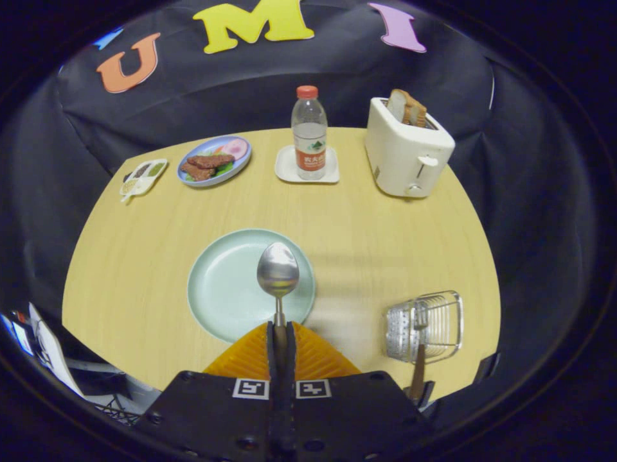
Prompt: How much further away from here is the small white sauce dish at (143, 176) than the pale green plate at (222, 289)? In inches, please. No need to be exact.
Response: 6 inches

